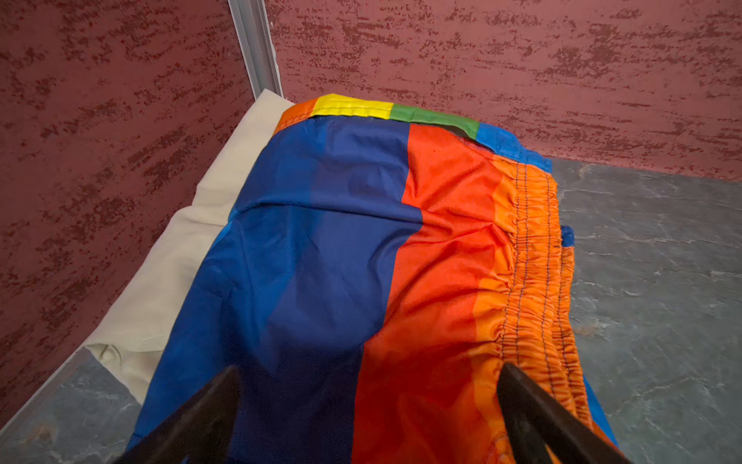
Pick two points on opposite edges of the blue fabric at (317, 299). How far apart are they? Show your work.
True size ≈ 12.6 cm
Edge pixels: (201, 264), (383, 320)
Size in pixels = √((383 − 201)² + (320 − 264)²) = 190 px
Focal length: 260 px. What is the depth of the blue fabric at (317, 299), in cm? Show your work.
Depth = focal length × true size ÷ size in pixels = 260 × 12.6 ÷ 190 = 17.2 cm
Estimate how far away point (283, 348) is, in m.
0.150
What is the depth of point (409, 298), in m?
0.168
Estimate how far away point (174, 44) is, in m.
0.284
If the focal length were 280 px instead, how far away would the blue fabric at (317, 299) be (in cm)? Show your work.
Depth = focal length × true size ÷ size in pixels = 280 × 12.6 ÷ 190 = 18.6 cm
